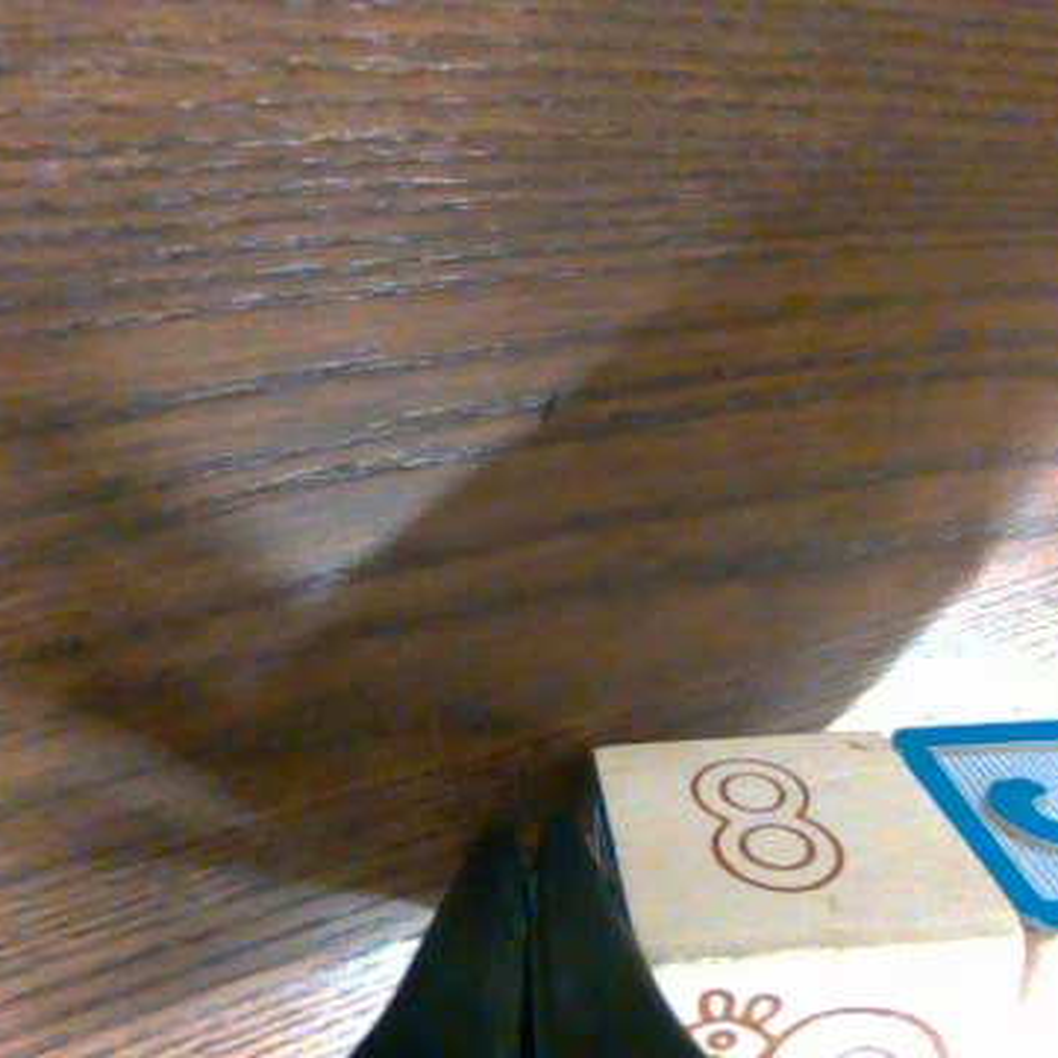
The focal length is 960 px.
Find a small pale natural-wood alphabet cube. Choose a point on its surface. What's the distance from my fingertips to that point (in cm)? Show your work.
Where the fingertips would meet: pixel (530, 869), depth ≈ 9.5 cm
Small pale natural-wood alphabet cube: pixel (821, 915), depth ≈ 7.6 cm
Ahead = object depth − fingertip depth = 7.6 − 9.5 = -1.9 cm
Right of the fingertips ≈ 2.3 cm
Down from the fingertips ≈ -0.3 cm
Total distance = √(ahead² + right² + down²) = √((-1.9)² + 2.3² + (-0.3)²) = 3.0 cm
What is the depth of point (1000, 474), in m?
0.12
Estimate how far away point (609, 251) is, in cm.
8.5
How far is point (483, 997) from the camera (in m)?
0.06
